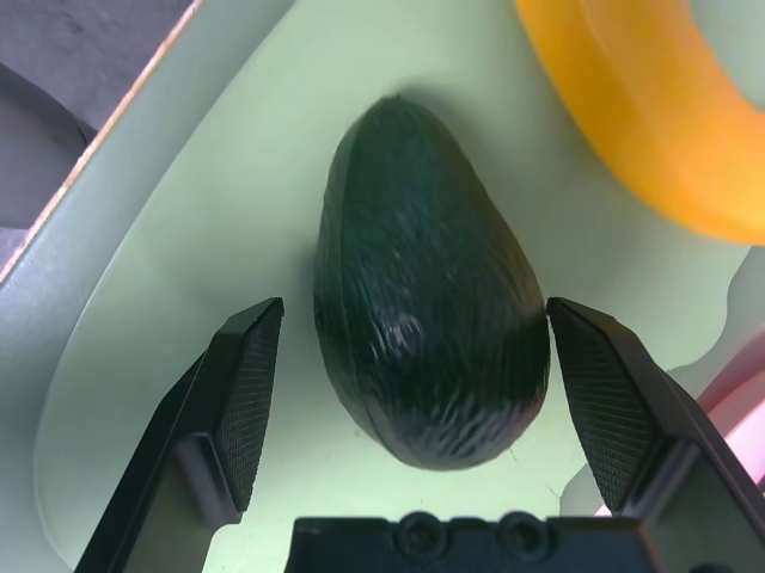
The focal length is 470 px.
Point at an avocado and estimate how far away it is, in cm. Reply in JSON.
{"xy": [428, 303], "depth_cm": 10.4}
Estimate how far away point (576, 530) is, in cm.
6.1
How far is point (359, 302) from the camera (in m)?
0.11
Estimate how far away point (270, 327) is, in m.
0.12
